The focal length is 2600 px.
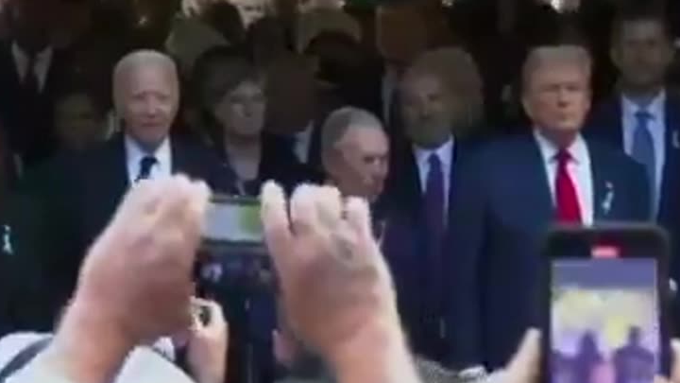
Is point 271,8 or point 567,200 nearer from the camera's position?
point 567,200

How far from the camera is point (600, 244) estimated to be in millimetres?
2719

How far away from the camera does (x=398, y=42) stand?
991 centimetres

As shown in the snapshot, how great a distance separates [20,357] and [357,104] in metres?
6.49

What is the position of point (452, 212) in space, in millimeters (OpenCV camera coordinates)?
(322, 59, 7427)

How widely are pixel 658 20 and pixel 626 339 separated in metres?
6.07

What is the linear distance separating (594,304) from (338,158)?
4.59 meters

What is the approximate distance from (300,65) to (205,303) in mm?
5501

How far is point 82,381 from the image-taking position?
99.2 inches

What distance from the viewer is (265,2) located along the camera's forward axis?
13.4 meters

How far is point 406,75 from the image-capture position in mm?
8339

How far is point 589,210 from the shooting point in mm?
7315

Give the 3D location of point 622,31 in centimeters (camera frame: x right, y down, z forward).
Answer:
(92, -52, 853)

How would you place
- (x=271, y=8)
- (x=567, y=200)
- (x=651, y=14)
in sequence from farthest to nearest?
(x=271, y=8)
(x=651, y=14)
(x=567, y=200)

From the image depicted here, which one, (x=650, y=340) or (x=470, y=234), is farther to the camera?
(x=470, y=234)

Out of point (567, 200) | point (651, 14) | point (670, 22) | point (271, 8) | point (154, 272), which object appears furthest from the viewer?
point (271, 8)

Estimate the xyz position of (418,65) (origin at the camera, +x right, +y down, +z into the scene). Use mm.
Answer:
(250, -397, 8246)

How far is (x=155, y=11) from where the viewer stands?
1105cm

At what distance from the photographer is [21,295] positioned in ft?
23.8

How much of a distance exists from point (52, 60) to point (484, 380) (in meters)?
7.29

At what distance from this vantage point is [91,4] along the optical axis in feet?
34.6

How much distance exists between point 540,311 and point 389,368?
0.18 meters

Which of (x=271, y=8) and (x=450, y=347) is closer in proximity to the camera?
(x=450, y=347)
